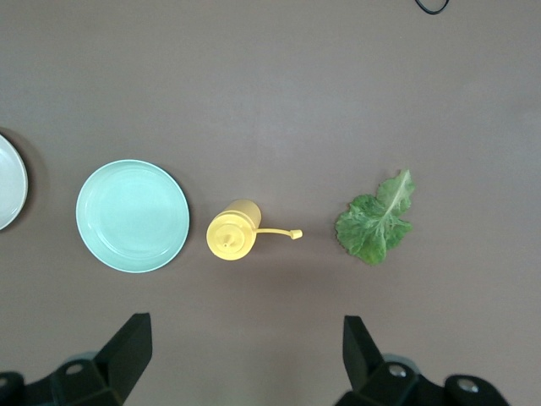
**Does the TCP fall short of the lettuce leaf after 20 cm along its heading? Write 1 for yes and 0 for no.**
1

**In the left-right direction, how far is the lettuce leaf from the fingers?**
right 18 cm

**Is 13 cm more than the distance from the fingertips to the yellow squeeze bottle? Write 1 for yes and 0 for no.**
0

